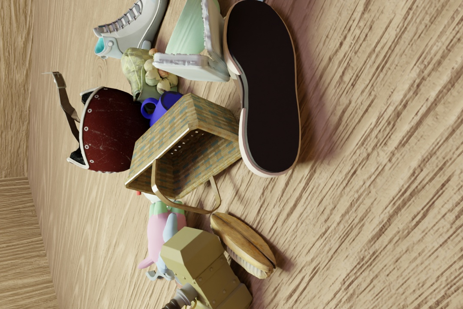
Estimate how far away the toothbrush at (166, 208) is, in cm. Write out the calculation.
Edges: (149, 212), (184, 211)
Actual span across the line of sight ≈ 9.5 cm
Span in the image = √((184 - 149)² + (212 - 211)²) = 35 px
Focal length ≈ 390 px
Distance from the camera = focal length · actual span / span in the image = 390 · 9.5 / 35 = 105.9 cm
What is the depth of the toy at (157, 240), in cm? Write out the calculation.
Edges: (160, 200), (146, 267)
Actual span across the line of sight ≈ 16.4 cm
Span in the image = √((160 - 146)² + (267 - 200)²) = 68 px
Distance from the camera = focal length · actual span / span in the image = 390 · 16.4 / 68 = 94.1 cm
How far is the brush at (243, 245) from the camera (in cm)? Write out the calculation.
Edges: (210, 215), (273, 270)
Actual span across the line of sight ≈ 16.0 cm
Span in the image = √((273 - 210)² + (270 - 215)²) = 84 px
Distance from the camera = focal length · actual span / span in the image = 390 · 16.0 / 84 = 74.3 cm
